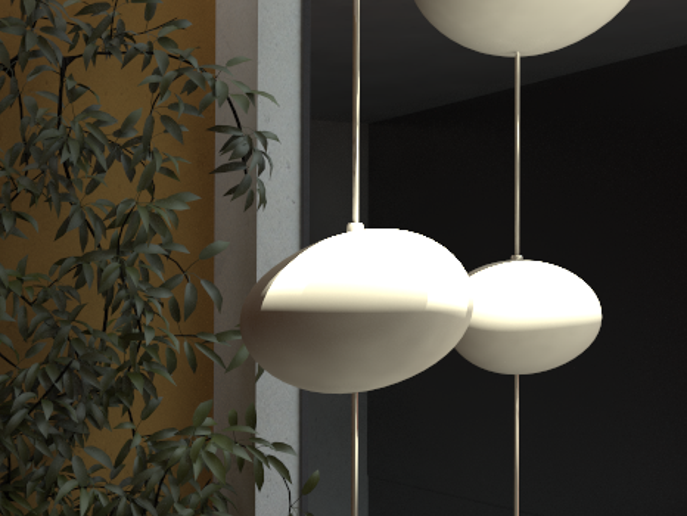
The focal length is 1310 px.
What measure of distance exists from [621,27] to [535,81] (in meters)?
1.40

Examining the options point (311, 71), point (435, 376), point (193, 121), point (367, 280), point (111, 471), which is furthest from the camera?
point (435, 376)

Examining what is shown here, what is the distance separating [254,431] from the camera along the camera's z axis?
2.84 metres

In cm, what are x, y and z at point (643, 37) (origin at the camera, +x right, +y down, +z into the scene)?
(138, -102, 624)

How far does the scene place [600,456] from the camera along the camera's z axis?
6.86 metres

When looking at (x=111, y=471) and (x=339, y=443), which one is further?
(x=339, y=443)

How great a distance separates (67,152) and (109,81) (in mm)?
444

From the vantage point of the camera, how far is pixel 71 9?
10.4 feet

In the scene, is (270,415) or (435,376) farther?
(435,376)

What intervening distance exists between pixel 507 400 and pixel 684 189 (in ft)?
5.76

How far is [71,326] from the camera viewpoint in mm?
2930

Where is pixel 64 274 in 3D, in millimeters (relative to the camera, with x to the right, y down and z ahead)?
(-628, 38, 2900)

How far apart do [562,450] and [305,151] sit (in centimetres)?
434

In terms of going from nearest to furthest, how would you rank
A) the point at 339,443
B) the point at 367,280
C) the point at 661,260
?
the point at 367,280 < the point at 661,260 < the point at 339,443

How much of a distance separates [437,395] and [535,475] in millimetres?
1048

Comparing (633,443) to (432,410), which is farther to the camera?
(432,410)

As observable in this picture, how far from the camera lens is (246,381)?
3145 millimetres

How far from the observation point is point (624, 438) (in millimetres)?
6709

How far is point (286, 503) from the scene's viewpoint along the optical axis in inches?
123

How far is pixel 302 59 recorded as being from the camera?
3.18 metres

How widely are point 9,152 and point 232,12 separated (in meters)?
0.71

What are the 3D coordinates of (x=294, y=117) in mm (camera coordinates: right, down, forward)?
(-121, -340, 3175)

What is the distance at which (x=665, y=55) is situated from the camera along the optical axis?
6.53 metres
